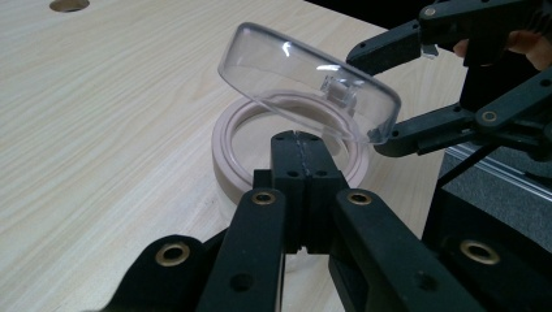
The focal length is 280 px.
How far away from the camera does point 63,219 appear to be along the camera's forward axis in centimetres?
20.0

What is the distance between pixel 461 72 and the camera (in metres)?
0.37

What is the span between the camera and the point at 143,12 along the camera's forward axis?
0.40 metres

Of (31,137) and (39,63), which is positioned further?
(39,63)

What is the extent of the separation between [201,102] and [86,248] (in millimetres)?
164

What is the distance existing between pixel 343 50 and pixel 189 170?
0.27m

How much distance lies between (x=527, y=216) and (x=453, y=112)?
1.24 meters

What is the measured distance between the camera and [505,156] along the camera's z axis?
1187 millimetres

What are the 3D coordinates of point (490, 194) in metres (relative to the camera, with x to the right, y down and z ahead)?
(0.810, 0.144, 1.059)

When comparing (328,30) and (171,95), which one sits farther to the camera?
(328,30)

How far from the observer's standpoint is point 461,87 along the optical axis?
34.9 cm

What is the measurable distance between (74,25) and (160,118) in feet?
0.72

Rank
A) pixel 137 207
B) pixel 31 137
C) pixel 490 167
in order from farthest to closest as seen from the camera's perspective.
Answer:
pixel 490 167, pixel 31 137, pixel 137 207

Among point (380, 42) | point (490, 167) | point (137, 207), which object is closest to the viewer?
point (380, 42)

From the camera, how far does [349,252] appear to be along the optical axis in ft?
0.24

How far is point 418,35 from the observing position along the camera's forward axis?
0.15 meters

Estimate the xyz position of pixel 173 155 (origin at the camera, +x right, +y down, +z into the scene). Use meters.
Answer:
(-0.088, -0.001, 0.245)

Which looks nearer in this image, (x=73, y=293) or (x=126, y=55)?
(x=73, y=293)

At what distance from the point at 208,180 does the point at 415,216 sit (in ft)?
0.56

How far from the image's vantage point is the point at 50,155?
233mm

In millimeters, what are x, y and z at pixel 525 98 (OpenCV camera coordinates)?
(104, -24, 117)

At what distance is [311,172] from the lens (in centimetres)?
8.5

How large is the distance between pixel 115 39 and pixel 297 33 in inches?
9.37
